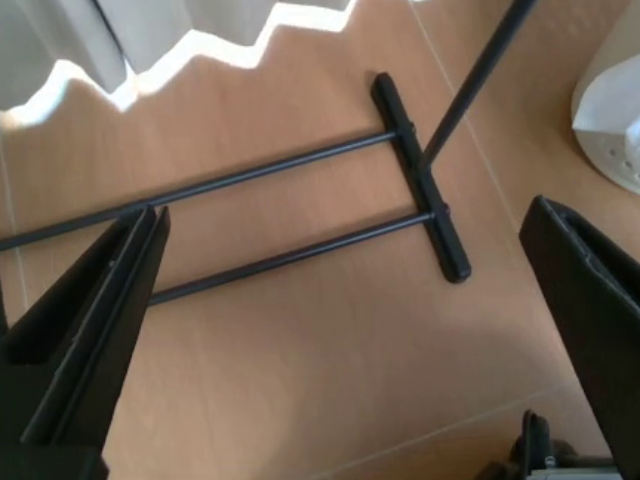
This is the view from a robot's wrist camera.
point (286, 268) depth value: 82 cm
3D dist point (525, 307) to point (605, 144): 32 cm
Euclidean distance point (286, 108) to point (251, 418): 55 cm
distance from camera to point (251, 418): 75 cm
depth reading for point (332, 471): 74 cm
